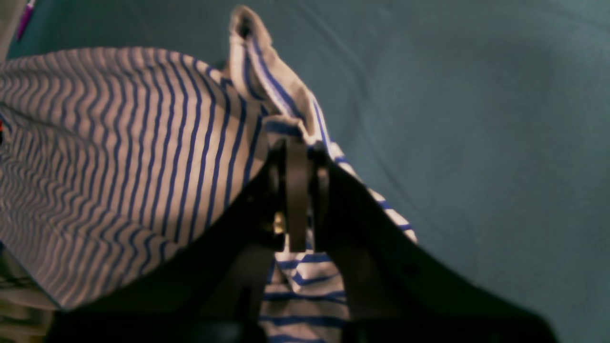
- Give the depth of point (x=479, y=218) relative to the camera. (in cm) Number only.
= 17.2
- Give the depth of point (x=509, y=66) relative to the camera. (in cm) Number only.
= 17.4
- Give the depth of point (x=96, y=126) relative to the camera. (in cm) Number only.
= 27.4
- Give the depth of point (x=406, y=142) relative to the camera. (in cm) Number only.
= 19.1
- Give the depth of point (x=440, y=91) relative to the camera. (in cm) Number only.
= 18.7
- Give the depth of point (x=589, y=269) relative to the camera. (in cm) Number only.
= 15.1
